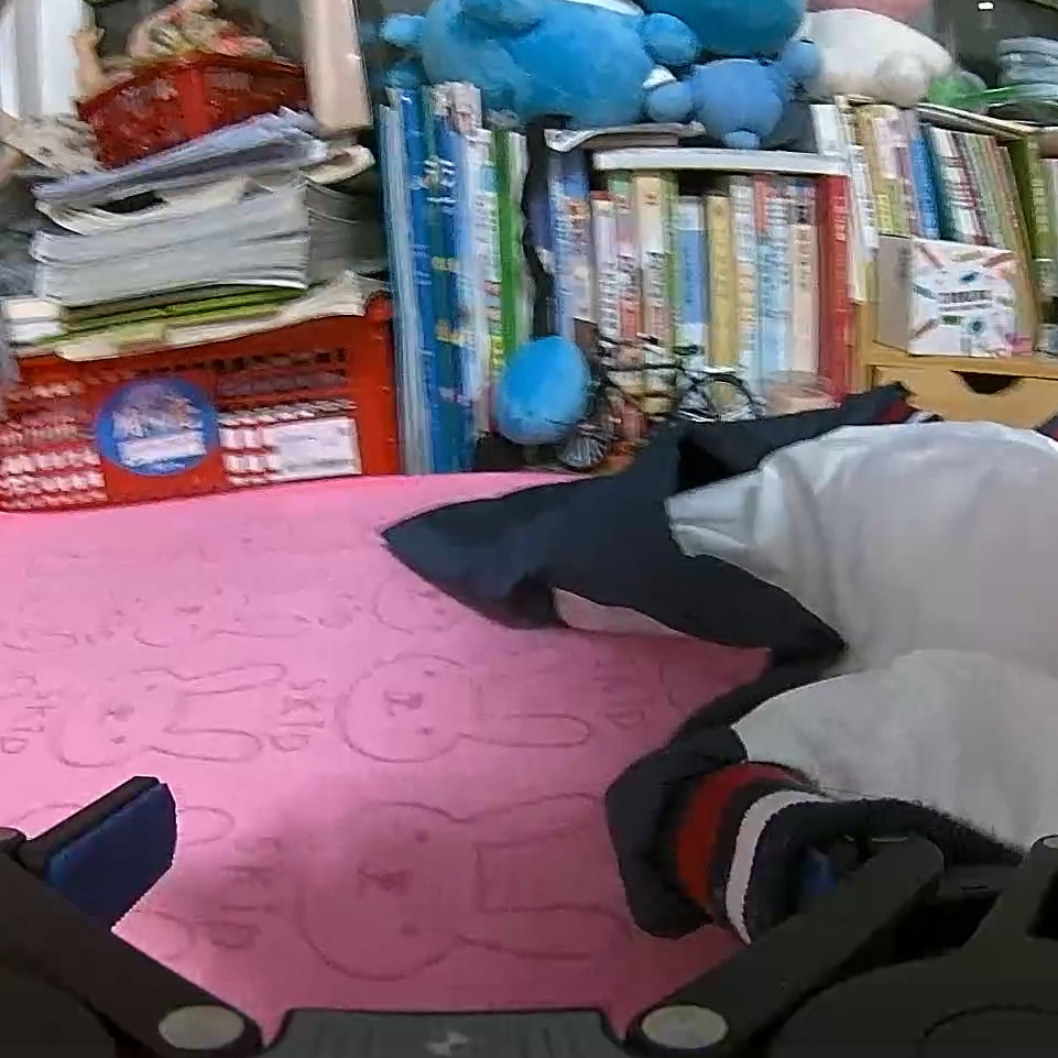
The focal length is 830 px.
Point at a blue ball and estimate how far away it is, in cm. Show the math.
Position in the image: (544, 383)
Endpoints: (542, 338), (542, 444)
Size in pixels = 444 − 338 = 106 px
Real size ≈ 7.4 cm
Distance from the camera = focal length × real size / size in pixels = 830 × 7.4 / 106 = 57.9 cm
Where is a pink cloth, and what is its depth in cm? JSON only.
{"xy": [391, 771], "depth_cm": 29.2}
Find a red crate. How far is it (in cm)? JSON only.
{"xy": [293, 403], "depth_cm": 56.4}
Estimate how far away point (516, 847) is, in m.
0.252
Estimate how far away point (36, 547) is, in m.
0.519
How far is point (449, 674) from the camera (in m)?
0.348
